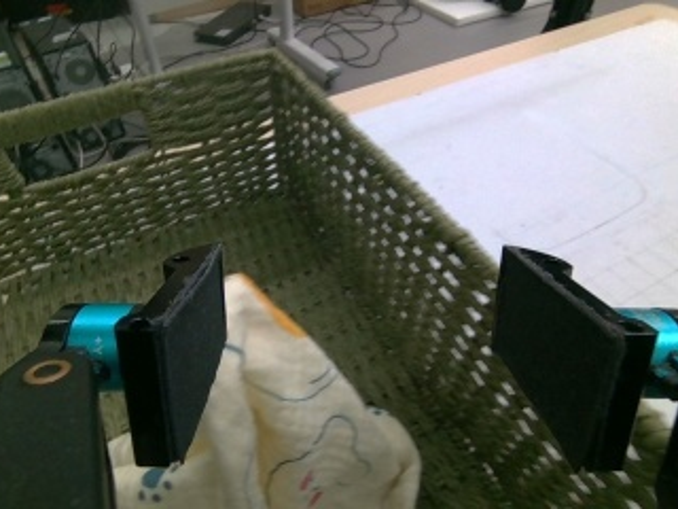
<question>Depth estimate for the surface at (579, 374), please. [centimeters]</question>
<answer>7.7</answer>
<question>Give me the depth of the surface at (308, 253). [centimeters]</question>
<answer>32.4</answer>
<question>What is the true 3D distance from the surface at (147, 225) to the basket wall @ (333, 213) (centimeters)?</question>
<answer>14.3</answer>
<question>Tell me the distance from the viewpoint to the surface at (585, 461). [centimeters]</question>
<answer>7.4</answer>
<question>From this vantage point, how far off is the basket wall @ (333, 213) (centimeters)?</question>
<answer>28.6</answer>
